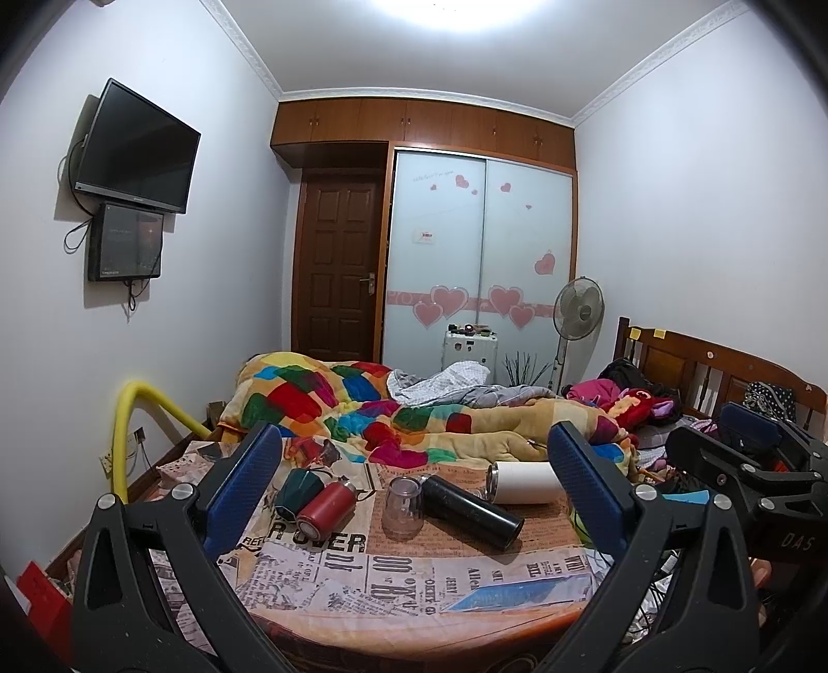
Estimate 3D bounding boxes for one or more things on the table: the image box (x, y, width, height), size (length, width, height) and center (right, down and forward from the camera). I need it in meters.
1. red bottle: [296, 476, 61, 65]; [0.124, 0.047, 0.059]; [-0.139, 0.300, 0.467] m
2. black tumbler: [422, 475, 103, 76]; [0.185, 0.039, 0.066]; [0.088, 0.307, 0.467] m
3. clear glass cup: [382, 476, 41, 65]; [0.063, 0.057, 0.085]; [-0.020, 0.290, 0.476] m

